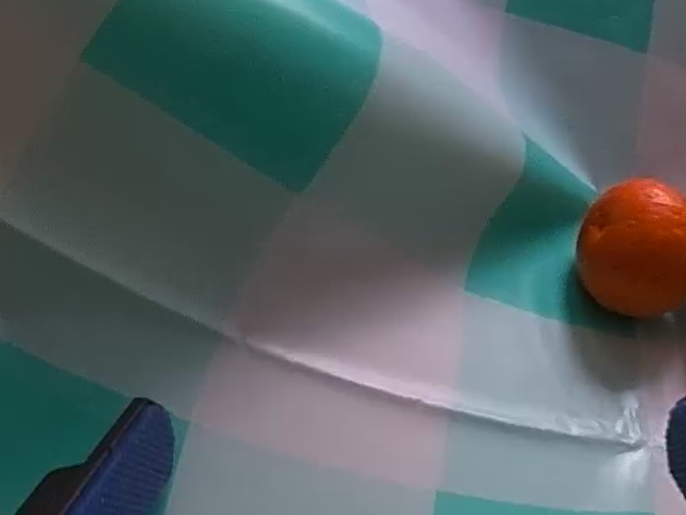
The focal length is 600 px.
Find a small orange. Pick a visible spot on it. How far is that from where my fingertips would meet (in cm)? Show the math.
Where the fingertips would meet: at (420, 392), depth ≈ 13.1 cm
Small orange: at (639, 241), depth ≈ 16.0 cm
Ahead = object depth - fingertip depth = 16.0 - 13.1 = 2.9 cm
Right of the fingertips ≈ 6.1 cm
Down from the fingertips ≈ -3.3 cm
Straight-line distance = √(ahead² + right² + down²) = √(2.9² + 6.1² + (-3.3)²) = 7.5 cm
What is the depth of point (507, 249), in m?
0.178
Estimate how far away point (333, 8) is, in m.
0.135
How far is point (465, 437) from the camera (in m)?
0.139
